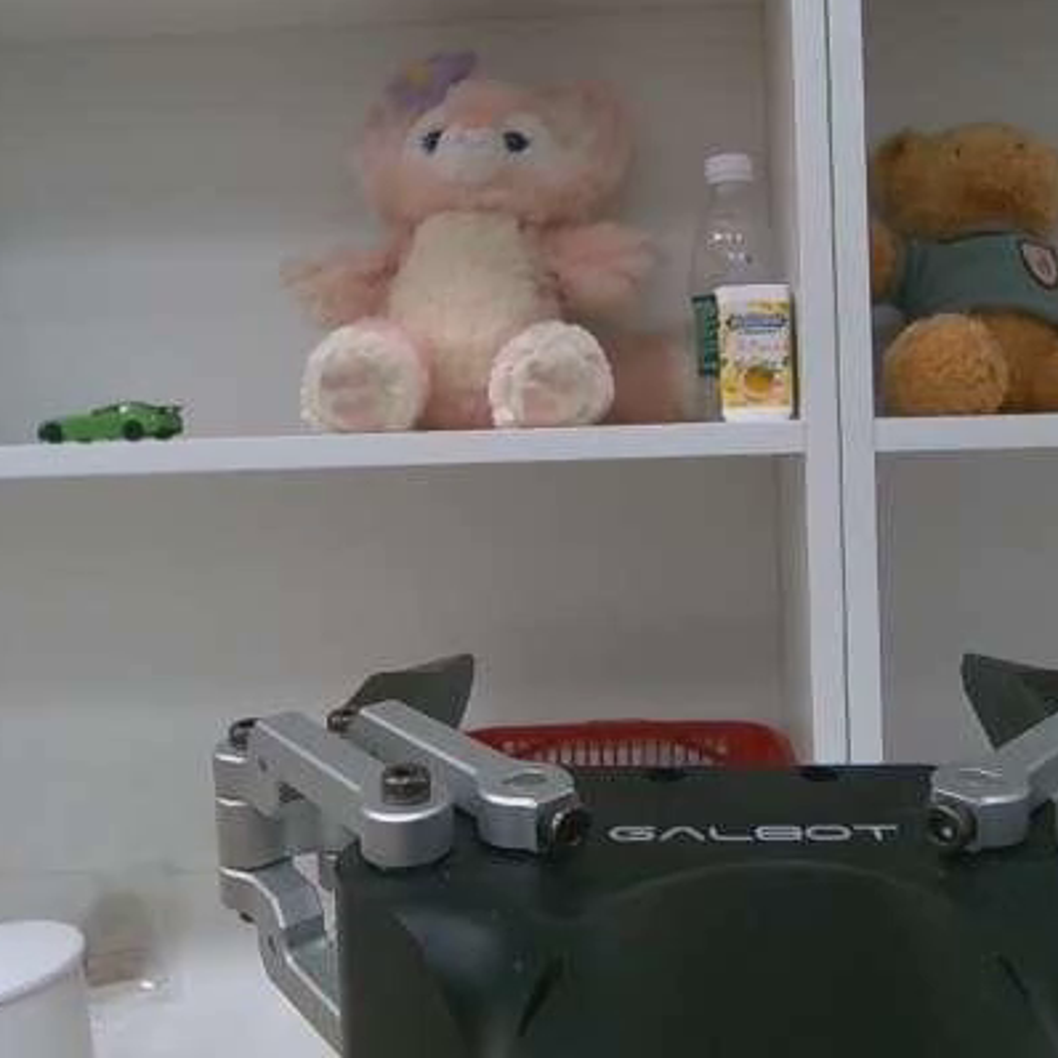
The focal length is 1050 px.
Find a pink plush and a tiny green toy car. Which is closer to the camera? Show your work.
Pink plush: pixel (493, 179), depth ≈ 69.6 cm
Tiny green toy car: pixel (134, 421), depth ≈ 62.7 cm
Comparison: 62.7 < 69.6
Closer: tiny green toy car
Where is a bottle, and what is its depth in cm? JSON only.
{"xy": [735, 245], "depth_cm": 68.8}
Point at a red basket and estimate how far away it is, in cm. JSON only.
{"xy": [588, 740], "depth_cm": 80.4}
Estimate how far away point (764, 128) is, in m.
0.81
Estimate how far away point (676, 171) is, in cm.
81.1
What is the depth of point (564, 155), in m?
0.72
